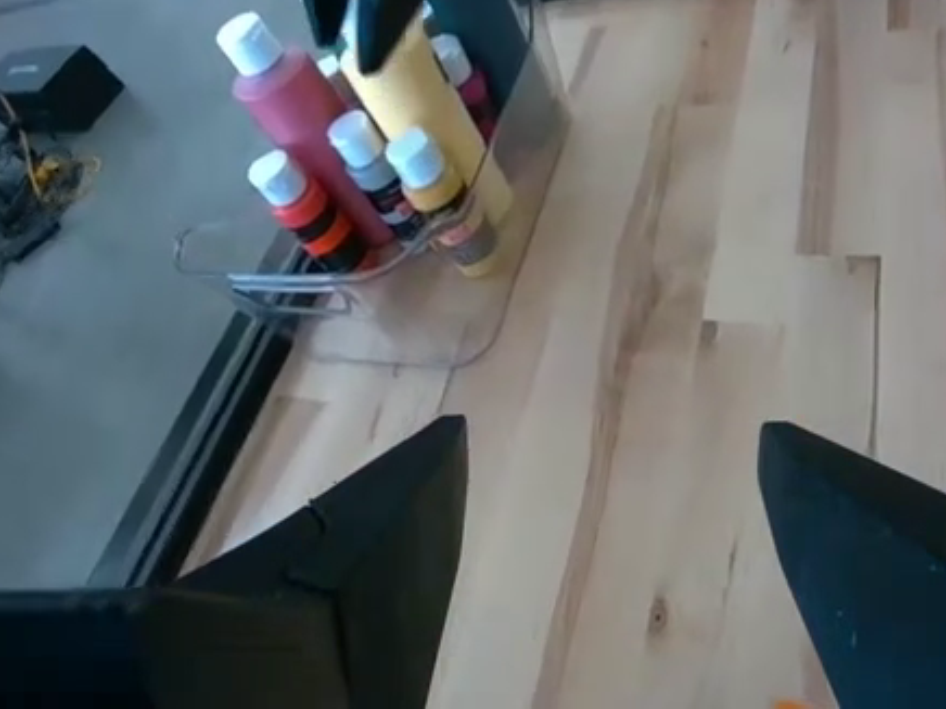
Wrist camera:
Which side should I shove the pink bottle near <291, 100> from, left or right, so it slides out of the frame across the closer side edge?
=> Right.
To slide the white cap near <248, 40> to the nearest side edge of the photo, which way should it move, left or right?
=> Left.
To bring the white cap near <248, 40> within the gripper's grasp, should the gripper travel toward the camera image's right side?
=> No.
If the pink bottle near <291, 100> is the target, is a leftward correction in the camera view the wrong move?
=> No.
